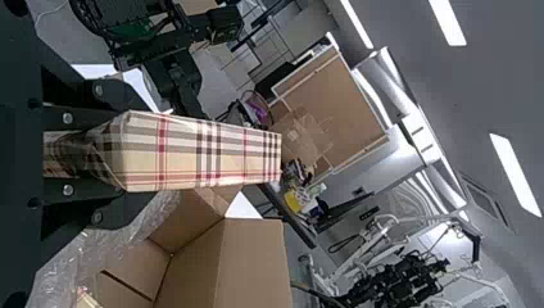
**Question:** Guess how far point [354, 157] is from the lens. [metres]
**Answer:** 3.777

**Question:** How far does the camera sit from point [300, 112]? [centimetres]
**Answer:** 176.6

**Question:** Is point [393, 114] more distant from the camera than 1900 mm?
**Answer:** yes

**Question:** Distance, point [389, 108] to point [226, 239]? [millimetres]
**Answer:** 4403

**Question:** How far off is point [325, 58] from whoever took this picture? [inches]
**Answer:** 128.8

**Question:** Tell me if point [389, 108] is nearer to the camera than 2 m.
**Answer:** no

